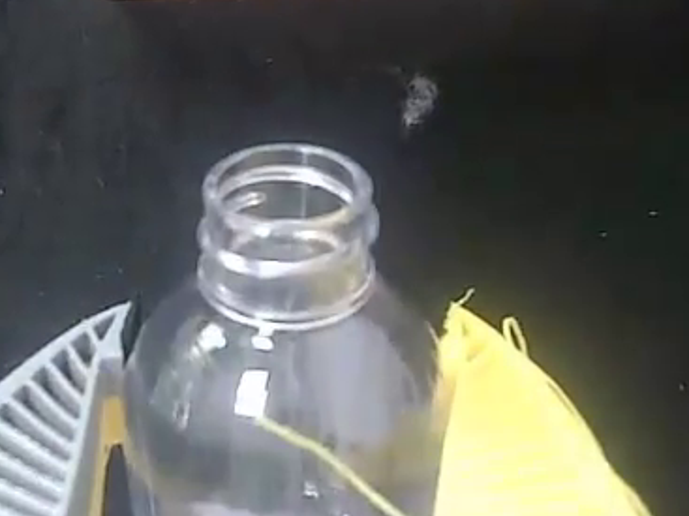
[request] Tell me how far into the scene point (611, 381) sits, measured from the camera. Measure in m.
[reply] ~0.230m.
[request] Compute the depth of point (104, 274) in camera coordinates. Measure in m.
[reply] ~0.243m.
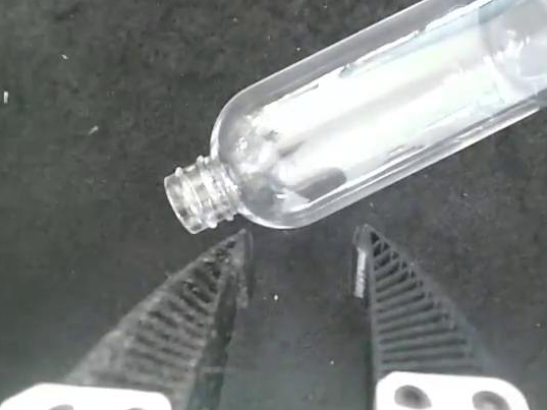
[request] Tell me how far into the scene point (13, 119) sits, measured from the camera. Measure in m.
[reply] ~0.147m.
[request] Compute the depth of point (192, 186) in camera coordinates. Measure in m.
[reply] ~0.124m.
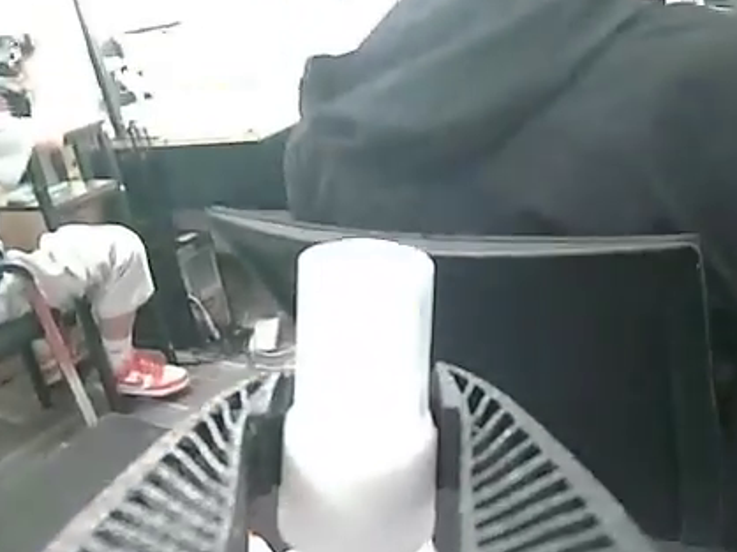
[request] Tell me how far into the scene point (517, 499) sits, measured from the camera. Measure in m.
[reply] ~0.099m.
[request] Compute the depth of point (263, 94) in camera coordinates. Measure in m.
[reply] ~2.536m.
